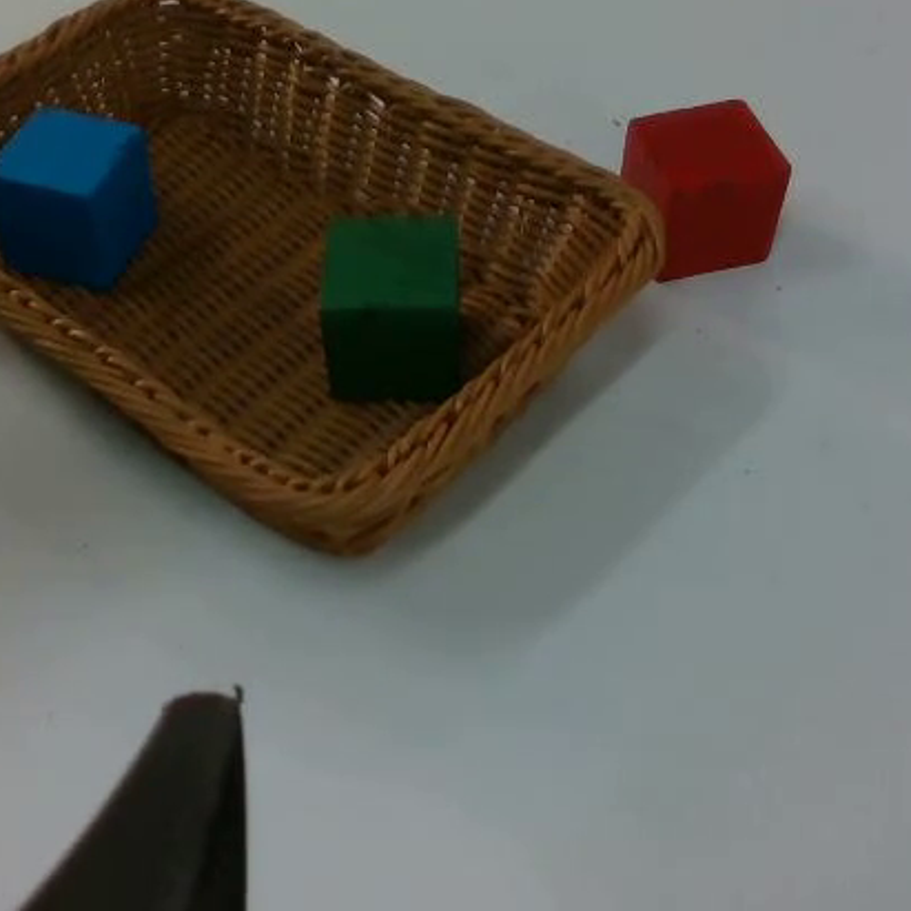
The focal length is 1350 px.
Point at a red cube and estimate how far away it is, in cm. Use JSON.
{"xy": [710, 167], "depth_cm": 52.7}
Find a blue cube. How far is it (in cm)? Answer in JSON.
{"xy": [69, 191], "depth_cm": 52.5}
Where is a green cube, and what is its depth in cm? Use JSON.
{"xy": [389, 267], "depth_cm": 48.1}
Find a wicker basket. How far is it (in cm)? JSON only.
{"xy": [282, 134], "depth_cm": 60.0}
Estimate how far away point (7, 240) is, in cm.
55.8
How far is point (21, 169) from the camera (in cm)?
53.5
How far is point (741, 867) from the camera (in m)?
0.394
